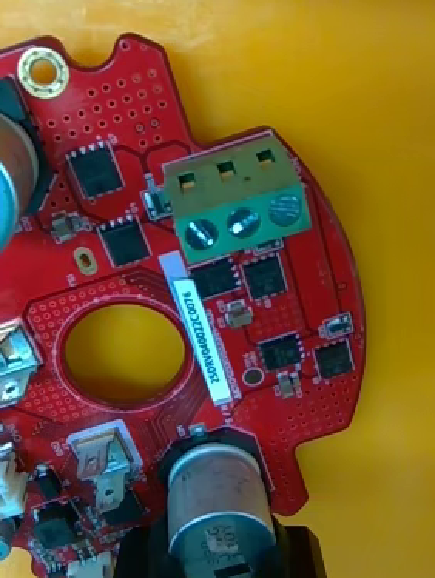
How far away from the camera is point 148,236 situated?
0.085 meters

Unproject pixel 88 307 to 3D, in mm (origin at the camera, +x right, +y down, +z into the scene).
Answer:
(-19, 3, 90)

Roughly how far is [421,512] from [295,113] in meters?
0.079

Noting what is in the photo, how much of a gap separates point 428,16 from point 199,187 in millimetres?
38

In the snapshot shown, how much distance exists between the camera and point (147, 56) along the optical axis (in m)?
0.078

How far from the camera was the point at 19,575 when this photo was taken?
0.130 meters

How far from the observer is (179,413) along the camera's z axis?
0.097 m

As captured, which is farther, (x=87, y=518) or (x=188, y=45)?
(x=87, y=518)

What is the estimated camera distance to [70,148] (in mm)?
80

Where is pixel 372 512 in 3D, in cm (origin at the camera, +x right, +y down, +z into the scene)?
(3.0, 4.2, 11.7)

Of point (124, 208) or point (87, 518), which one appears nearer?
point (124, 208)

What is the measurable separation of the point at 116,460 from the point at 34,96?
0.058 meters

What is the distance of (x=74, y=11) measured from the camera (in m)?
0.079

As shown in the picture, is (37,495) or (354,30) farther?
(37,495)

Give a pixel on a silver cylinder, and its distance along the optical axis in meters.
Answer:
(218,498), 0.091 meters

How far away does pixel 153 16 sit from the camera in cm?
7.9

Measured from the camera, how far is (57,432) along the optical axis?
9.8 cm
